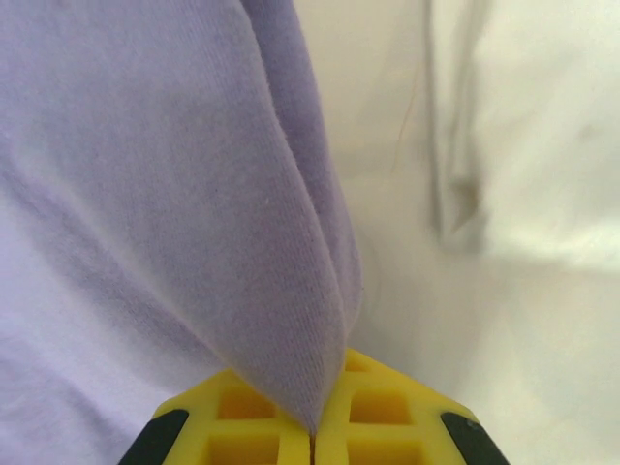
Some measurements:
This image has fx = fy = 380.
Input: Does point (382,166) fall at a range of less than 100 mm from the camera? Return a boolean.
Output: false
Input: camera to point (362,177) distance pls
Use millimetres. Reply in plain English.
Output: In camera coordinates, point (362,177) has a depth of 173 mm.
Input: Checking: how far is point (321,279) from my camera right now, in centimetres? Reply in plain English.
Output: Point (321,279) lies at roughly 7.6 cm from the camera.
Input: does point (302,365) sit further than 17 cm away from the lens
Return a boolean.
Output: false
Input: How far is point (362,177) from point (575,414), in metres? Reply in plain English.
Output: The 3D distance between point (362,177) and point (575,414) comes to 0.144 m.
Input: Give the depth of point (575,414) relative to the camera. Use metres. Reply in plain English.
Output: Looking through the camera, point (575,414) is about 0.171 m away.
